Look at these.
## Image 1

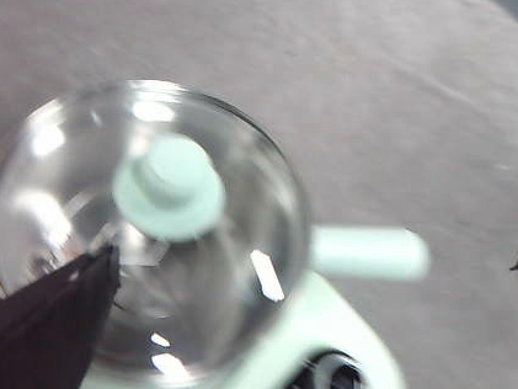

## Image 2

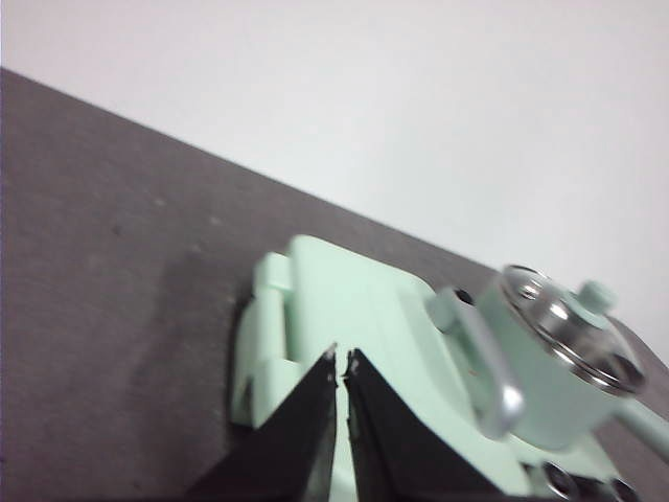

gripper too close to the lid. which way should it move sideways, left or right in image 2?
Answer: left
